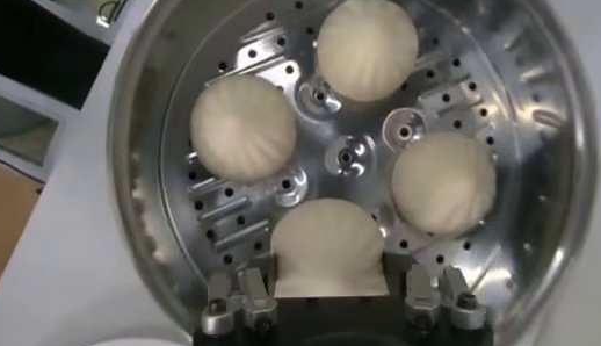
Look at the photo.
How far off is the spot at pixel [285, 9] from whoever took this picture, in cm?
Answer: I'd say 28.3 centimetres.
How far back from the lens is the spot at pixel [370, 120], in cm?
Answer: It's about 28.2 centimetres away.
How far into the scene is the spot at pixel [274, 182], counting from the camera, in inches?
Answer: About 11.1 inches.
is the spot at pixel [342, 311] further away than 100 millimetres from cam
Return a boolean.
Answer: True
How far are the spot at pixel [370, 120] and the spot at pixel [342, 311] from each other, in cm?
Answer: About 16.2 centimetres.
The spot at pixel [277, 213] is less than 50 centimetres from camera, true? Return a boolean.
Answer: True
